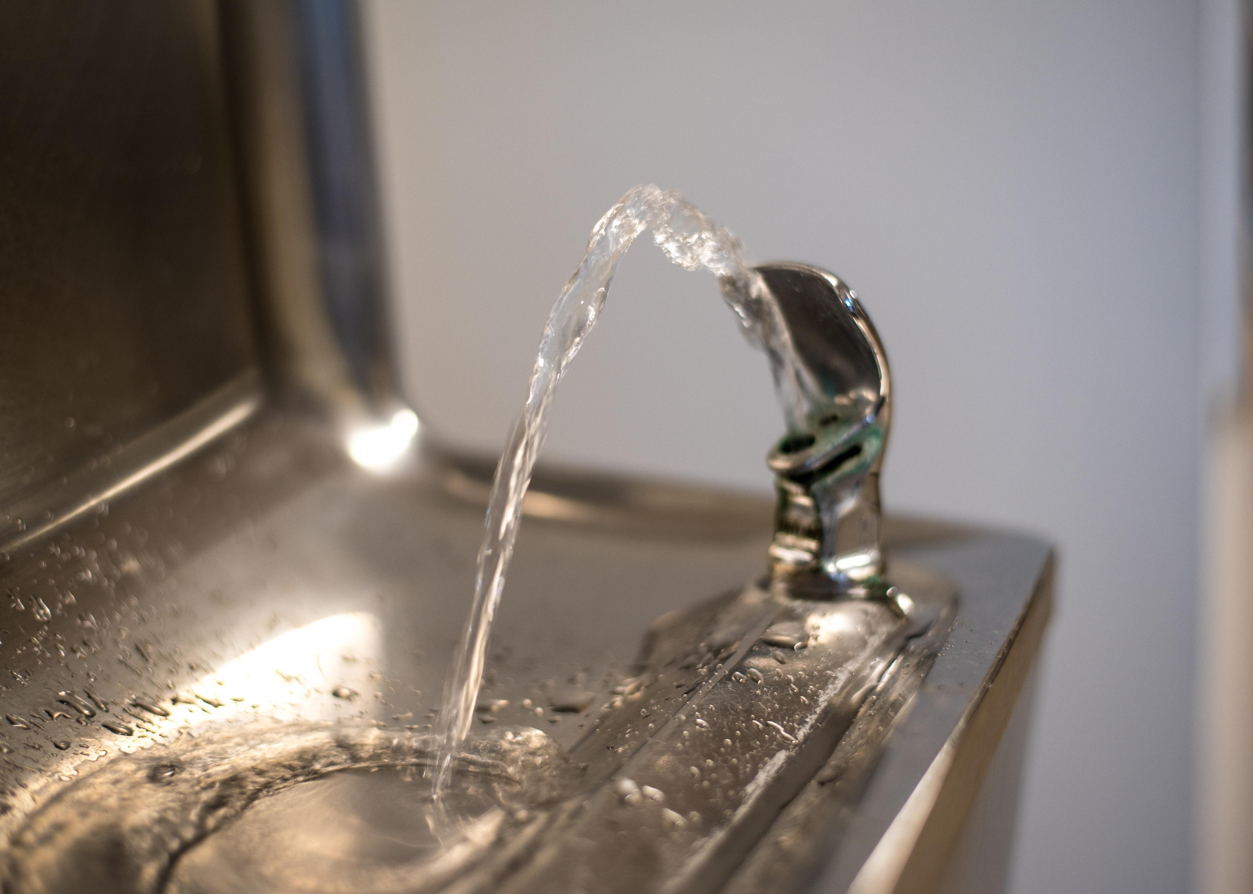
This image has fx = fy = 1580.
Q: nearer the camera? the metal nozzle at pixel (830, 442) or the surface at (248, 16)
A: the metal nozzle at pixel (830, 442)
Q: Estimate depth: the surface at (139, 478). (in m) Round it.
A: 0.36 meters
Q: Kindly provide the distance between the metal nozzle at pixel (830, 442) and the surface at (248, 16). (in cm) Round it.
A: 19 centimeters
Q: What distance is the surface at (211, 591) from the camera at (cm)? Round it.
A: 35 centimeters
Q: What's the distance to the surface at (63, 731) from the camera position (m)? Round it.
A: 0.30 meters
